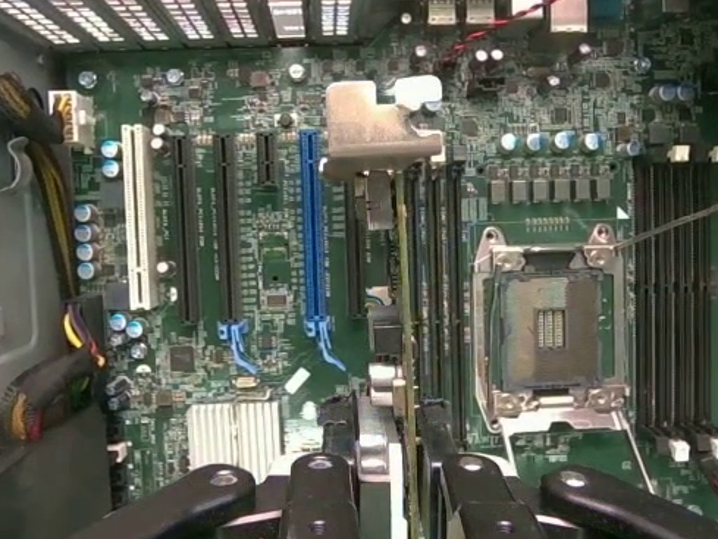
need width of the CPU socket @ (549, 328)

about 0.077 m

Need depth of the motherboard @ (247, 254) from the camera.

about 0.282 m

